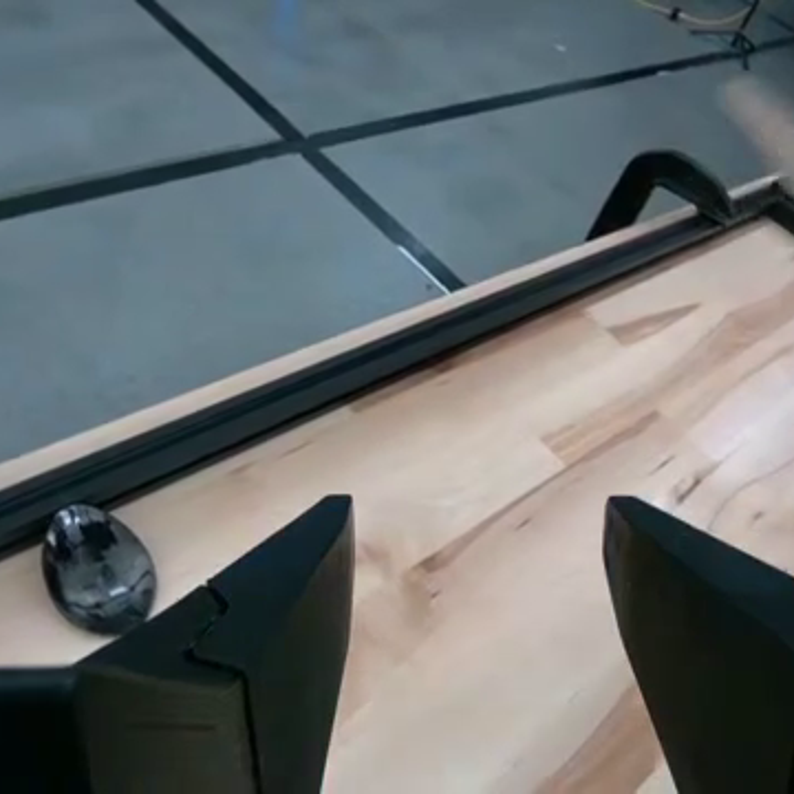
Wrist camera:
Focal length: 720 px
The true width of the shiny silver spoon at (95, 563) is 4.1 centimetres.
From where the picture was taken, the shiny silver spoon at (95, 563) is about 27.2 centimetres away.
